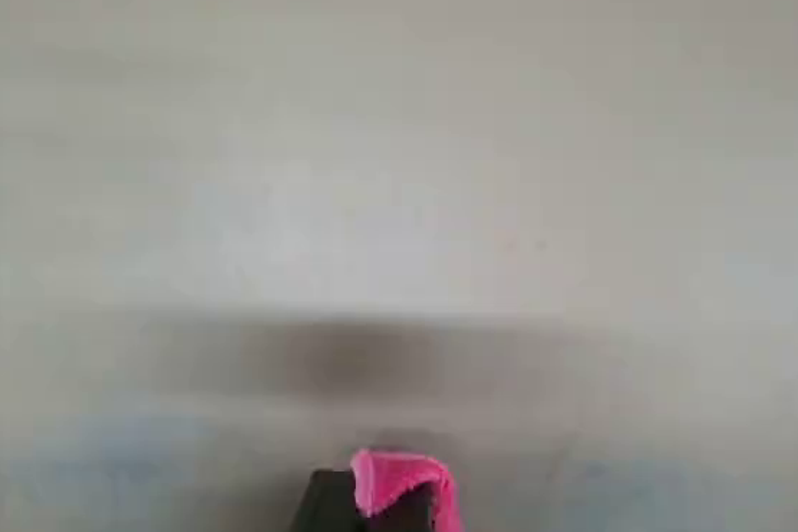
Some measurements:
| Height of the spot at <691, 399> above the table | 0.0 cm |
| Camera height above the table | 21.8 cm |
